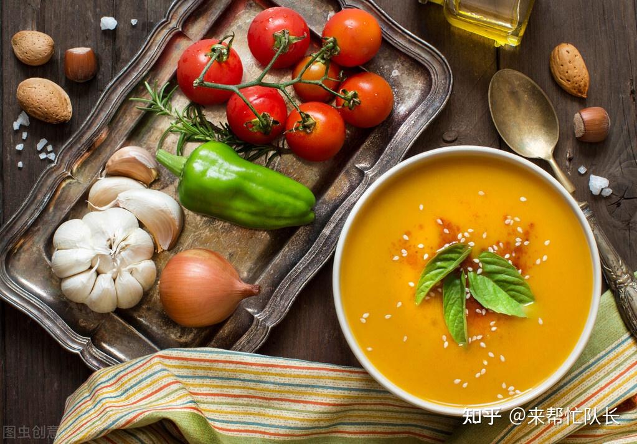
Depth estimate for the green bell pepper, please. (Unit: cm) 50.3
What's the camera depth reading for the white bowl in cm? 47.0
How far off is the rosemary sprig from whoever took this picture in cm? 51.3
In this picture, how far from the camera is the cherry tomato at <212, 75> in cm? 49.5
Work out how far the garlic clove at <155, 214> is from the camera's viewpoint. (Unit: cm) 50.4
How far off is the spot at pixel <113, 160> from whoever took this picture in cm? 50.7
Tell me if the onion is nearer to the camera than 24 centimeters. no
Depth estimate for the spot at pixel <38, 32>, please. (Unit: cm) 52.3
